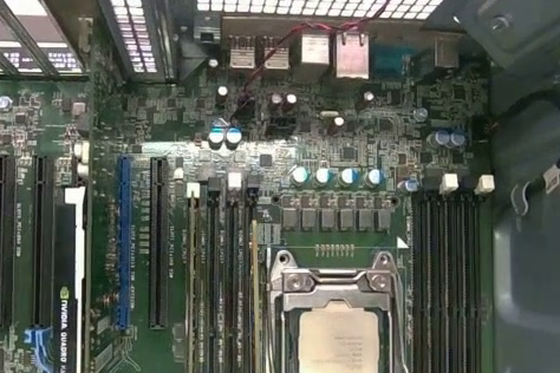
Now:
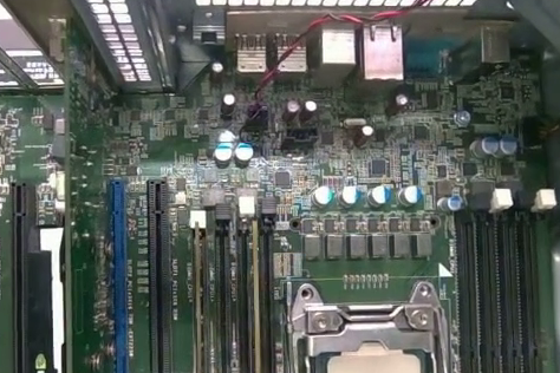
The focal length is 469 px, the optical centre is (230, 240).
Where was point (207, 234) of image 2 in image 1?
[200, 205]
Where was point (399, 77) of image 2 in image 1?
[365, 76]
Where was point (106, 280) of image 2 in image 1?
[115, 238]
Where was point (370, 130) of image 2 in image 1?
[341, 121]
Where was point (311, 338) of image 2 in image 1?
[286, 295]
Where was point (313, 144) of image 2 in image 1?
[293, 131]
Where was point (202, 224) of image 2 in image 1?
[197, 195]
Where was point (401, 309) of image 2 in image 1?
[363, 274]
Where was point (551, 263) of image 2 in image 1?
[492, 239]
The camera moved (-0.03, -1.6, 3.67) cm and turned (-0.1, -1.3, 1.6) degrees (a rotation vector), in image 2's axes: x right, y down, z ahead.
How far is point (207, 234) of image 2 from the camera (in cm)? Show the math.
Same point in image 1: (200, 205)
Lens distortion: small
Corrected for the turn = (200, 205) rotated by (0.1, 1.3, -1.6) degrees = (210, 205)
Shift in y = 205 - 234 = -29 px
Pixels from centre = 205 - 240 = -35 px
Depth = (focal length × move down - pixels from centre × move ahead) / shift = (469 × (-1.6) - (-35) × 3.67) / (-29) = (-750.4 - (-128.45)) / (-29) = -621.95 / (-29) = 21.4 cm
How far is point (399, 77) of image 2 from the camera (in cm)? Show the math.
Same point in image 1: (365, 76)
Lens distortion: small
Corrected for the turn = (365, 76) rotated by (0.1, 1.3, -1.6) degrees = (372, 70)
Shift in x = 372 - 399 = -27 px
Pixels from centre = 372 - 230 = 142 px
Depth = (focal length × move right - pixels from centre × move ahead) / shift = (469 × (-0.03) - 142 × 3.67) / (-27) = (-14.07 - 521.14) / (-27) = -535.21 / (-27) = 19.8 cm
